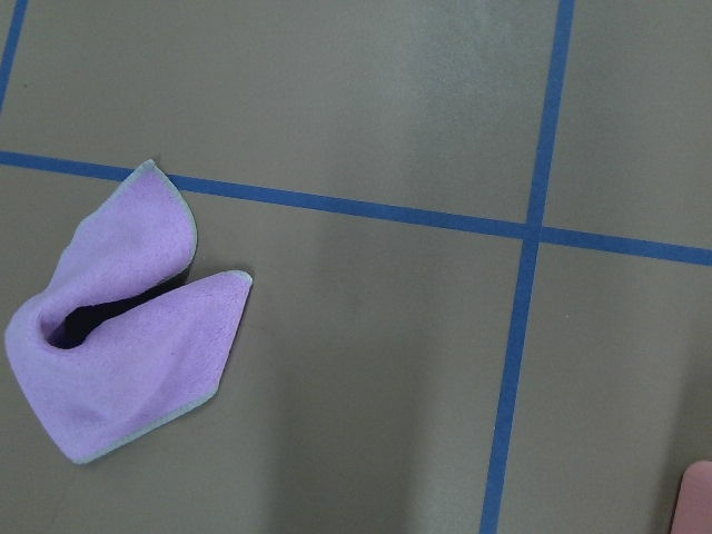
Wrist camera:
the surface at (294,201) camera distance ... 35 centimeters
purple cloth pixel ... (122,345)
